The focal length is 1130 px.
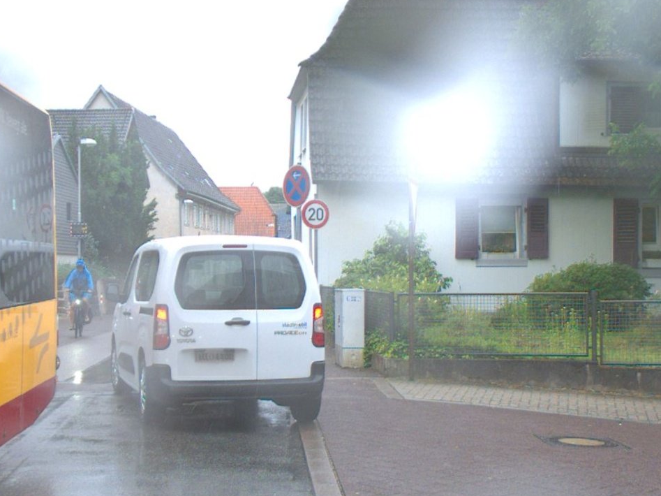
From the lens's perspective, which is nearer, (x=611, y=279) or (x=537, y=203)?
(x=611, y=279)

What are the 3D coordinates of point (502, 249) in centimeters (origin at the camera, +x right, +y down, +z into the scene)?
(377, 4, 2494)

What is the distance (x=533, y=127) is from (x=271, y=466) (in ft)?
55.4

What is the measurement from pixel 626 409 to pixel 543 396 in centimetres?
100

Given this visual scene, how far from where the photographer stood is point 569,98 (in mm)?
25571

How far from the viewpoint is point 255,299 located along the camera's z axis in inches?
417

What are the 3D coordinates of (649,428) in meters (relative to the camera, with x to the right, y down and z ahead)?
(3.39, 1.83, 12.09)

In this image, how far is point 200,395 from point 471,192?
15264mm

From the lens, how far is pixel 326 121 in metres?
25.6

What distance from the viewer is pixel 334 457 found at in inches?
365

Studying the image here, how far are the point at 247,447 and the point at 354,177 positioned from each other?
1448 cm

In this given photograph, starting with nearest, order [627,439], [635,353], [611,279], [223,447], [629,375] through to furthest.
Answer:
[223,447] → [627,439] → [629,375] → [635,353] → [611,279]

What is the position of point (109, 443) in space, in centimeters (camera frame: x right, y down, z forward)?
(-193, 163, 976)

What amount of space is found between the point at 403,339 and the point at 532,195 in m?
10.5

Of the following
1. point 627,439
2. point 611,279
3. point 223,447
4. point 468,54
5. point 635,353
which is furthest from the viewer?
point 468,54

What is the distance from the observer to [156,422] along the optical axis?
10333 millimetres

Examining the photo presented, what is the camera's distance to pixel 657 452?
1034 cm

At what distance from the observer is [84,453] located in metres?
10.1

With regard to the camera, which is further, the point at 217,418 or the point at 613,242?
the point at 613,242

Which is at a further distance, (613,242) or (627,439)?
(613,242)

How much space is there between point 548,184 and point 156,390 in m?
15.7

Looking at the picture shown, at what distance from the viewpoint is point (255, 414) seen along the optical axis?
34.8 ft

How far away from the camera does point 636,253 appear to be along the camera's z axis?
82.4ft
